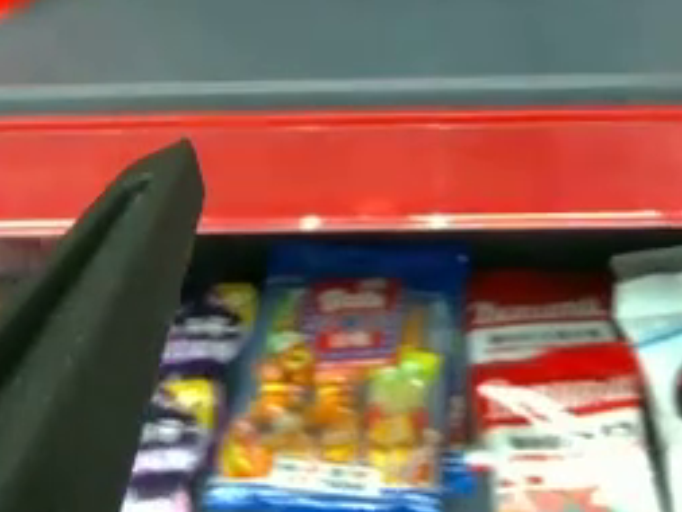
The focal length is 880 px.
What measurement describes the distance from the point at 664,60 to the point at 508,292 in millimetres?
458

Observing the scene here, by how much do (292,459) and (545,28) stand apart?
1.341 ft

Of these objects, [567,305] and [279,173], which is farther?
[567,305]

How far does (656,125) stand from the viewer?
0.270 metres

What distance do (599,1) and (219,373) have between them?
1.547 ft

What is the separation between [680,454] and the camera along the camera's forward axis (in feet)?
1.938

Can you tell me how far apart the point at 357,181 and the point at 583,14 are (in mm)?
104

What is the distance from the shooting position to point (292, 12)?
33.1 centimetres

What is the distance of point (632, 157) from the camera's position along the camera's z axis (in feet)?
0.902

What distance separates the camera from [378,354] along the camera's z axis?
67.3 centimetres

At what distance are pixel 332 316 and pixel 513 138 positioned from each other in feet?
1.416

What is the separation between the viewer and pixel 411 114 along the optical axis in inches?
11.14

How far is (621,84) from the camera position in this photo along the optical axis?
0.276 meters

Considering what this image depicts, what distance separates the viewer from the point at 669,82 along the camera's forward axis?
273 mm

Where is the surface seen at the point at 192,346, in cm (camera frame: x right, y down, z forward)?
(-11.1, 7.0, 72.6)

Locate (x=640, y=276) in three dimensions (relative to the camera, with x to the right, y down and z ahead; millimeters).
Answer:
(246, 17, 701)

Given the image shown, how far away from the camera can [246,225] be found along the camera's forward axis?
305mm

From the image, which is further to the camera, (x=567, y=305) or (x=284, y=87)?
(x=567, y=305)

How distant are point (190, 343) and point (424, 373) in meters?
0.192

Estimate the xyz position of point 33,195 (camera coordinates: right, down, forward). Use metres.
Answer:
(-0.099, -0.020, 0.312)

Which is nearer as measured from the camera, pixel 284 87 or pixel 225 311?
pixel 284 87
